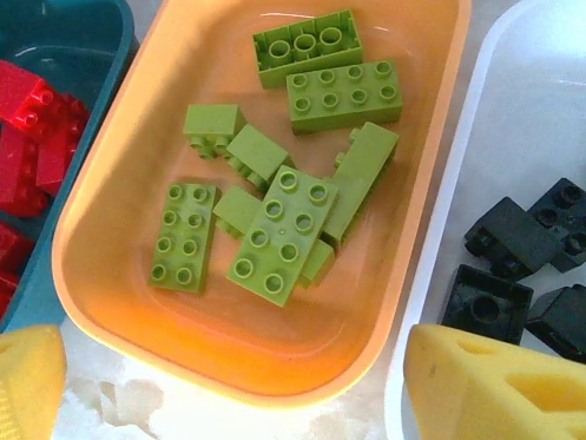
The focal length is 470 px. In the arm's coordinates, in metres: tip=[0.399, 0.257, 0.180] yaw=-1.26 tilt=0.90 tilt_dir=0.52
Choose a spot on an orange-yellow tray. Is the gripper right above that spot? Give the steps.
Orange-yellow tray: pixel (257, 352)
Spot straight below the gripper: (311, 365)
Gap right in the picture ≈ -0.030 m
Gap up in the picture ≈ 0.008 m
Picture right, in the arm's axes = (cos(yaw), sin(yaw)) = (cos(-1.26), sin(-1.26)) = (0.306, -0.952)
Picture up, in the arm's axes = (-sin(yaw), cos(yaw)) = (0.952, 0.306)
Move = gap right × picture right + gap up × picture up = -0.030 × (0.306, -0.952) + 0.008 × (0.952, 0.306) = (-0.002, 0.031) m
Goal = tip + move = (0.399, 0.257) + (-0.002, 0.031) = (0.397, 0.288) m
Length of the move = √((-0.002)² + 0.031²) = 0.031 m
Lined up (within 0.02 m)? 0.031 ≥ 0.02, so no
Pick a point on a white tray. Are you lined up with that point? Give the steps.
White tray: pixel (534, 118)
Spot straight below the gripper: (311, 365)
Gap right in the picture ≈ 0.131 m
Gap up in the picture ≈ 0.124 m
Picture right, in the arm's axes = (cos(yaw), sin(yaw)) = (cos(-1.26), sin(-1.26)) = (0.306, -0.952)
Picture up, in the arm's axes = (-sin(yaw), cos(yaw)) = (0.952, 0.306)
Move = gap right × picture right + gap up × picture up = 0.131 × (0.306, -0.952) + 0.124 × (0.952, 0.306) = (0.158, -0.087) m
Goal = tip + move = (0.399, 0.257) + (0.158, -0.087) = (0.557, 0.170) m
Length of the move = √(0.158² + (-0.087)²) = 0.180 m
Lined up (within 0.02 m)? 0.180 ≥ 0.02, so no
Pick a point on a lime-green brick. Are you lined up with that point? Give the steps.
Lime-green brick: pixel (324, 41)
Spot straight below the gripper: (311, 365)
Gap right in the picture ≈ 0.022 m
Gap up in the picture ≈ 0.181 m
Picture right, in the arm's axes = (cos(yaw), sin(yaw)) = (cos(-1.26), sin(-1.26)) = (0.306, -0.952)
Picture up, in the arm's axes = (-sin(yaw), cos(yaw)) = (0.952, 0.306)
Move = gap right × picture right + gap up × picture up = 0.022 × (0.306, -0.952) + 0.181 × (0.952, 0.306) = (0.179, 0.034) m
Goal = tip + move = (0.399, 0.257) + (0.179, 0.034) = (0.578, 0.291) m
Length of the move = √(0.179² + 0.034²) = 0.182 m
Lined up (within 0.02 m)? 0.182 ≥ 0.02, so no
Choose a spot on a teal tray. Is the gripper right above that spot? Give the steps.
Teal tray: pixel (63, 27)
Spot straight below the gripper: (311, 365)
Gap right in the picture ≈ -0.163 m
Gap up in the picture ≈ 0.232 m
Picture right, in the arm's axes = (cos(yaw), sin(yaw)) = (cos(-1.26), sin(-1.26)) = (0.306, -0.952)
Picture up, in the arm's axes = (-sin(yaw), cos(yaw)) = (0.952, 0.306)
Move = gap right × picture right + gap up × picture up = -0.163 × (0.306, -0.952) + 0.232 × (0.952, 0.306) = (0.171, 0.226) m
Goal = tip + move = (0.399, 0.257) + (0.171, 0.226) = (0.570, 0.483) m
Length of the move = √(0.171² + 0.226²) = 0.283 m
Lined up (within 0.02 m)? 0.283 ≥ 0.02, so no
